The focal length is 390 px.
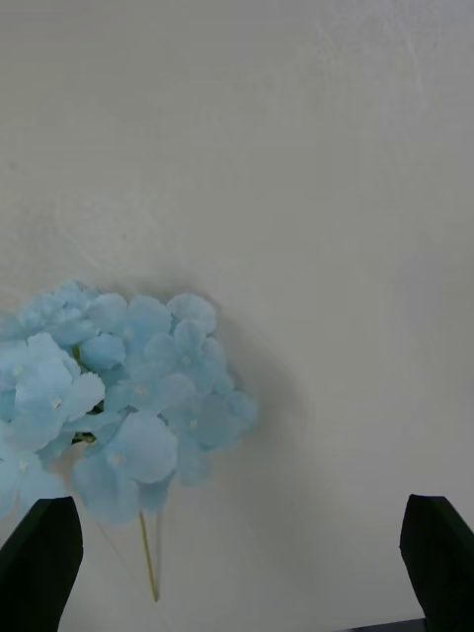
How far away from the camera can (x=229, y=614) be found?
0.33 meters

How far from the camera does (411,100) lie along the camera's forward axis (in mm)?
196

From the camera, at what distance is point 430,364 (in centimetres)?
23.3

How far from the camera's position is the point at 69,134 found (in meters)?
0.24

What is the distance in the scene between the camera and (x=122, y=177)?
0.780 ft

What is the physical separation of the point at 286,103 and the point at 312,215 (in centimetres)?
6.1

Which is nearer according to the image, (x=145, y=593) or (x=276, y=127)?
(x=276, y=127)

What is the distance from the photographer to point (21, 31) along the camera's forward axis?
22.5cm

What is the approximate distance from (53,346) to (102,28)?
179 mm

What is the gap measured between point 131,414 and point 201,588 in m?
0.23

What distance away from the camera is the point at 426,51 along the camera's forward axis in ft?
0.62

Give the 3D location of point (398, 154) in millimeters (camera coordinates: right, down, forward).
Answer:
(88, -86, 204)

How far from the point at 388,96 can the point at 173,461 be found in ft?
0.70

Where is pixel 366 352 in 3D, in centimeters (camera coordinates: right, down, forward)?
(8.3, 2.1, 23.8)

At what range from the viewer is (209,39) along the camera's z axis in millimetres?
206

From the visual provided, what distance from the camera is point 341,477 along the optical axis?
10.54 inches

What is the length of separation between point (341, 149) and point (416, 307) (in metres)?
0.10

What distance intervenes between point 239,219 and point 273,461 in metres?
0.17

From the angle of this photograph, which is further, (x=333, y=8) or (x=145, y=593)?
(x=145, y=593)

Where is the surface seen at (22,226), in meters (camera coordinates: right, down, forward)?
(-0.142, -0.062, 0.262)
